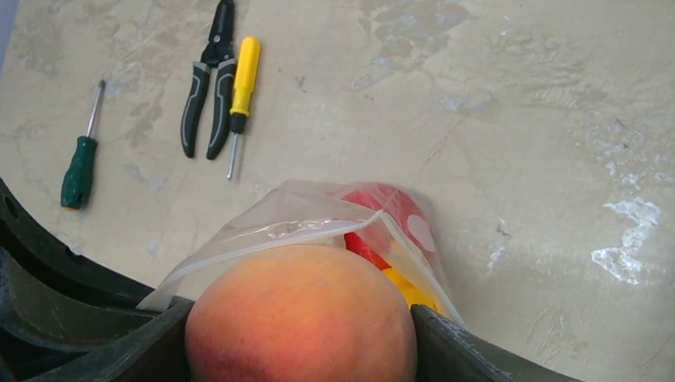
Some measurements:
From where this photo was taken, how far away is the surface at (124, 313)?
I'd say 15.5 cm.
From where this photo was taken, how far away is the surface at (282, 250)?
I'd say 13.1 cm.
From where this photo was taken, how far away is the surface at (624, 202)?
I'd say 32.5 cm.
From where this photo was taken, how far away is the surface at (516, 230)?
I'd say 34.5 cm.
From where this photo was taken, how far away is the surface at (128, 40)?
I'd say 51.9 cm.
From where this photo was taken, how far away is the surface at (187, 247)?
I'd say 44.1 cm.
